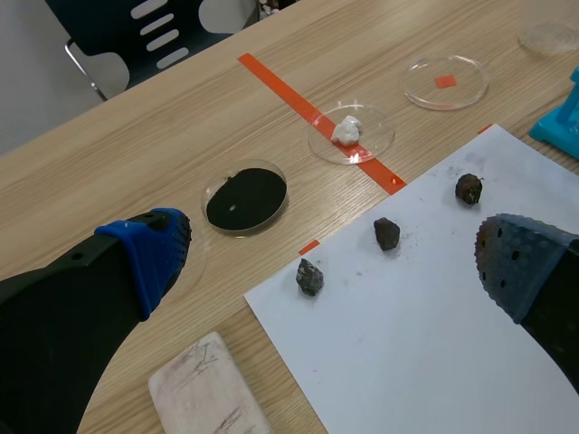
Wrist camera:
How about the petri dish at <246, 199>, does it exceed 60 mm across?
Yes.
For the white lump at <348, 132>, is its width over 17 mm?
Yes.
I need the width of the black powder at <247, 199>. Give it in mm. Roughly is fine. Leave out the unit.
80
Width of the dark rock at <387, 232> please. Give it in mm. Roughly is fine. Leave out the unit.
19
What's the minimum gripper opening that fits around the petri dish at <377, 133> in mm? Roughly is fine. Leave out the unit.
92
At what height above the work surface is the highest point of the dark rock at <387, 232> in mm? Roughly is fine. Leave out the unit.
20
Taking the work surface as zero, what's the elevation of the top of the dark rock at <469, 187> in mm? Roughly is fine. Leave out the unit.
22
